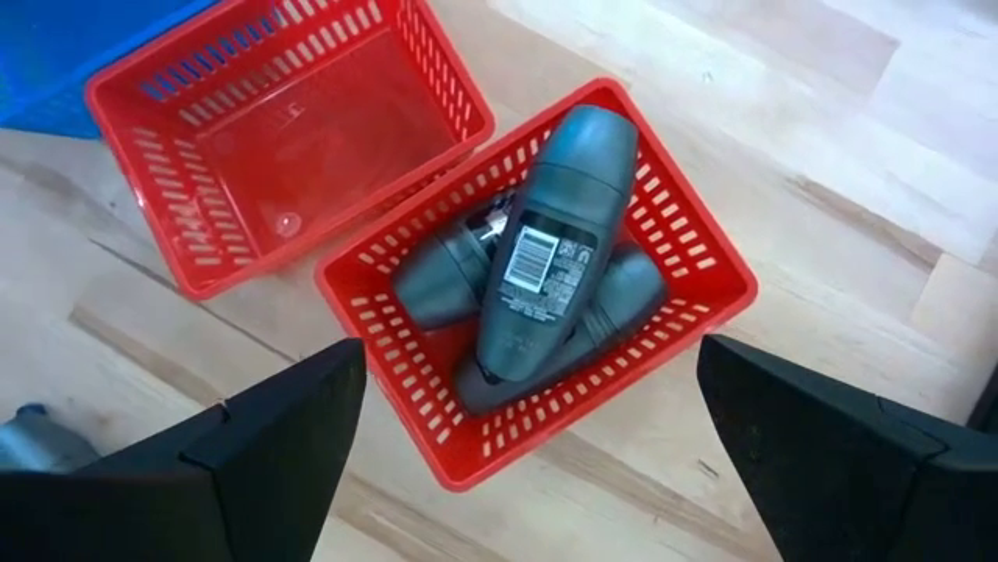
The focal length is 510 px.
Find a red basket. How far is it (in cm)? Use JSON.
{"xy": [297, 108], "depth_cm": 27.6}
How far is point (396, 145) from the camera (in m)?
0.27
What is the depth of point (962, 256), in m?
0.26
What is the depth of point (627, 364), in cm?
21.8
